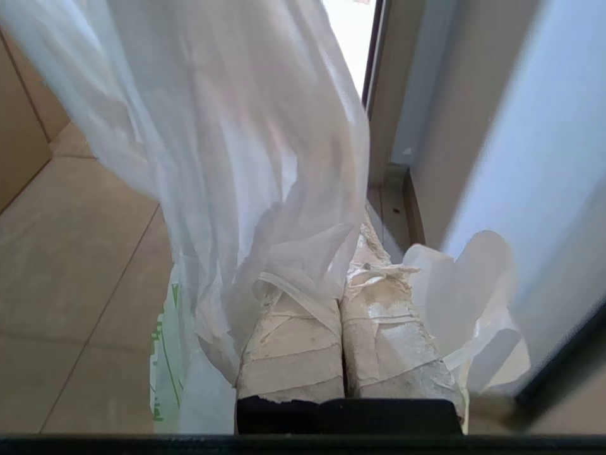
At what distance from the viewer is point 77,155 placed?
4.092ft

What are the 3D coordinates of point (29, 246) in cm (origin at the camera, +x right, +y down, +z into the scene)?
(-66.7, 4.7, 96.7)

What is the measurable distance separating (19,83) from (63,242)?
0.469m

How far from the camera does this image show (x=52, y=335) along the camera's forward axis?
2.624 ft

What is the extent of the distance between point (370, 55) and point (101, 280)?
83.0 centimetres

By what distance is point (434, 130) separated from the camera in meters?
0.953

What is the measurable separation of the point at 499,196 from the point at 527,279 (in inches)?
5.54

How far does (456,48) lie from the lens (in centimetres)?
84.7

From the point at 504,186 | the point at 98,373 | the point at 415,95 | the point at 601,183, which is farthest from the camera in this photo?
the point at 415,95

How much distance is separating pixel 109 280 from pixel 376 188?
75.2 cm

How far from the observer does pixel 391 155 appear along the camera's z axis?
113.6 centimetres

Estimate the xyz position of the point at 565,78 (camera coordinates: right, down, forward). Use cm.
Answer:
(29.1, -16.5, 46.1)

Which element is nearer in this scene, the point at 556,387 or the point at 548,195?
the point at 548,195

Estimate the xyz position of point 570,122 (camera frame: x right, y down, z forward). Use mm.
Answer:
(288, -114, 449)

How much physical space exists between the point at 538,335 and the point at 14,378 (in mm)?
883

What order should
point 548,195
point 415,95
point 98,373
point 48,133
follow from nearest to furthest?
point 548,195 → point 98,373 → point 415,95 → point 48,133

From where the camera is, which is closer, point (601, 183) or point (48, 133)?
point (601, 183)

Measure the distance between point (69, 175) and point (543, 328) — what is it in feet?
3.991

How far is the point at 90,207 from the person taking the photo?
1.076 m

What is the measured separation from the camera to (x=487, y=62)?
685 millimetres

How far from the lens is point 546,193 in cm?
48.1

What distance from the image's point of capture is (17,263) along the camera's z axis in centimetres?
92.6

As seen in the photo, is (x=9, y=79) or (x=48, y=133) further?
(x=48, y=133)
